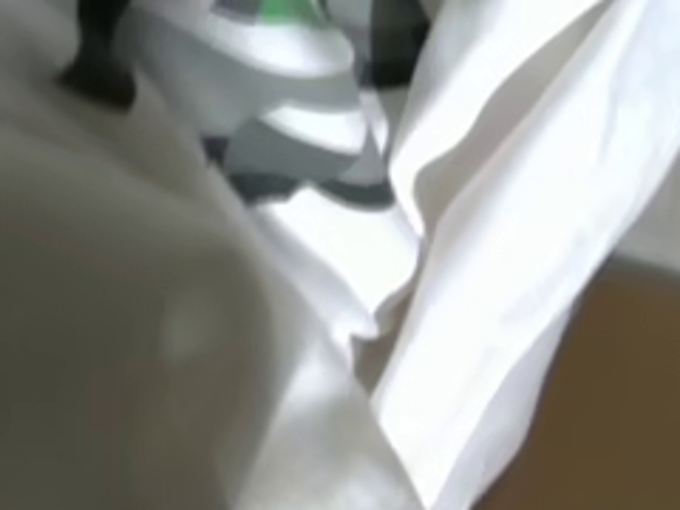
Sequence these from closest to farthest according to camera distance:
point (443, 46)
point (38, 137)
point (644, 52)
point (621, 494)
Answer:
point (38, 137) < point (443, 46) < point (644, 52) < point (621, 494)

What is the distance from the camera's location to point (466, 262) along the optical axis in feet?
0.60

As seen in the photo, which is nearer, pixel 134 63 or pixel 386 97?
pixel 134 63

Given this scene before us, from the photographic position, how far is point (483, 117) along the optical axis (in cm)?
17.6

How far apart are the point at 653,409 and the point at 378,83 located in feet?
2.30

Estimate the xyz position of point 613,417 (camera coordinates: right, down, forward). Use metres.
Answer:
(0.221, 0.136, 0.812)

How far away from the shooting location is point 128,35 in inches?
3.81

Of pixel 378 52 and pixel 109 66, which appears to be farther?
pixel 378 52

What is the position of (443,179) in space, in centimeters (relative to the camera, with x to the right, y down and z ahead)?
(1.8, -1.4, 17.9)

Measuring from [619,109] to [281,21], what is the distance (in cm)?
9.7

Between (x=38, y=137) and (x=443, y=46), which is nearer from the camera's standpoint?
(x=38, y=137)

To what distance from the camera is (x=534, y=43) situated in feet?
0.56

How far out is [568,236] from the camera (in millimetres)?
197

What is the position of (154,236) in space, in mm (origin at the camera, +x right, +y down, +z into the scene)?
(-19, -2, 90)

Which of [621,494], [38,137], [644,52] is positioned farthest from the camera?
[621,494]

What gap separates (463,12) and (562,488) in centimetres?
68.4

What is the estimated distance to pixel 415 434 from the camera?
0.20 metres

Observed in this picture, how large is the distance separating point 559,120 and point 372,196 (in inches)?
1.73

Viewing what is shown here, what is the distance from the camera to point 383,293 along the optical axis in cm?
17.7

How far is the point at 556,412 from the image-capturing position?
82.0cm

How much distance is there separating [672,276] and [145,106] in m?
0.83

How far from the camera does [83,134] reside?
0.09 meters

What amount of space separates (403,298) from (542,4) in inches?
2.29
